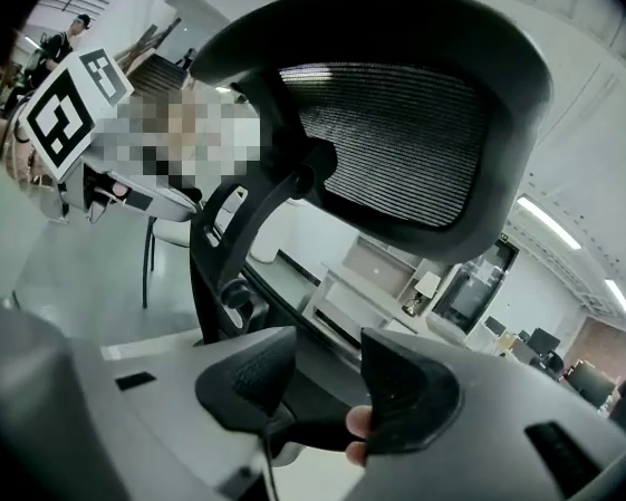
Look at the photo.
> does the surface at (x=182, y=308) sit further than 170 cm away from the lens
no
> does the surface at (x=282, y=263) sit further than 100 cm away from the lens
yes
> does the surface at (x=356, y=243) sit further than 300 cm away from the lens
no
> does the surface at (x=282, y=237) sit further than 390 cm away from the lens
no
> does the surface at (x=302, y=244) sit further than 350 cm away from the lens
no
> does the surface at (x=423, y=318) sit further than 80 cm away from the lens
yes
